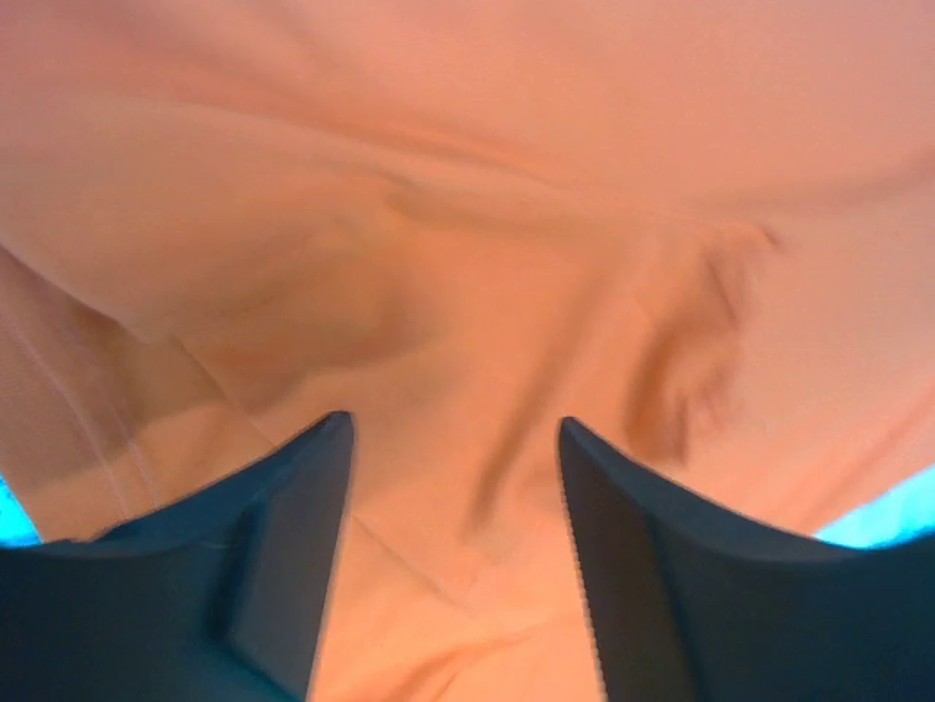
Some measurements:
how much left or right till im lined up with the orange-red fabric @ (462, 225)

Maybe 0.003 m to the right.

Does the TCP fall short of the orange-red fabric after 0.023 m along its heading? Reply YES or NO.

YES

